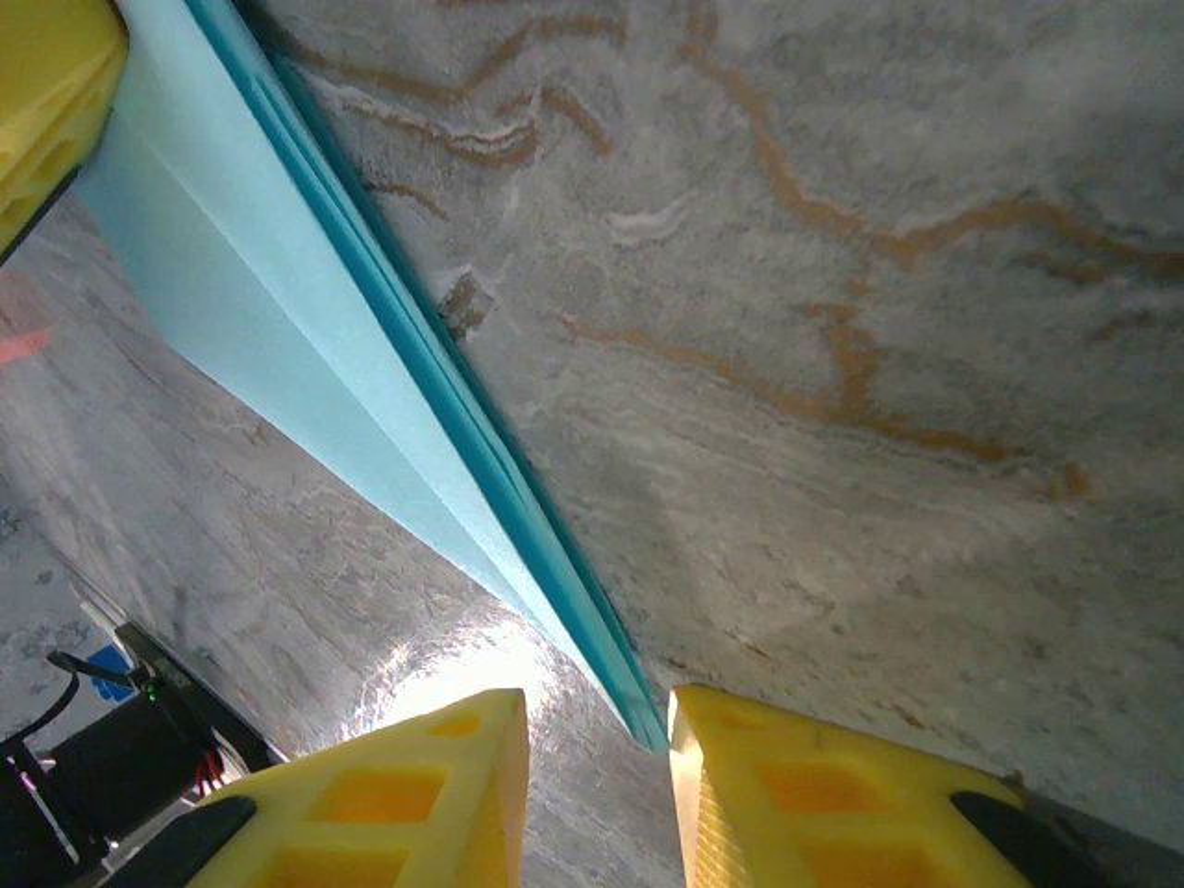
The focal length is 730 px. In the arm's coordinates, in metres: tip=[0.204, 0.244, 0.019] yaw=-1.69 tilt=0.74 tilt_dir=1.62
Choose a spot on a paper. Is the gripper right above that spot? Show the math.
Paper: at (278, 315)
Where the gripper would land: (629, 692)
Error right in the image: about -0.071 m
Error up in the image: about 0.037 m
Image right, in the arm's axes = (cos(yaw), sin(yaw)) = (cos(-1.69), sin(-1.69)) = (-0.119, -0.993)
Image up, in the arm's axes = (-sin(yaw), cos(yaw)) = (0.993, -0.119)
Move = error right * image right + error up * image up = -0.071 * (-0.119, -0.993) + 0.037 * (0.993, -0.119) = (0.045, 0.066) m
Target = tip + move = (0.204, 0.244) + (0.045, 0.066) = (0.249, 0.310) m
Length of the move = sqrt(0.045^2 + 0.066^2) = 0.080 m
Lined up (within 0.02 m)? 0.080 >= 0.02, so no
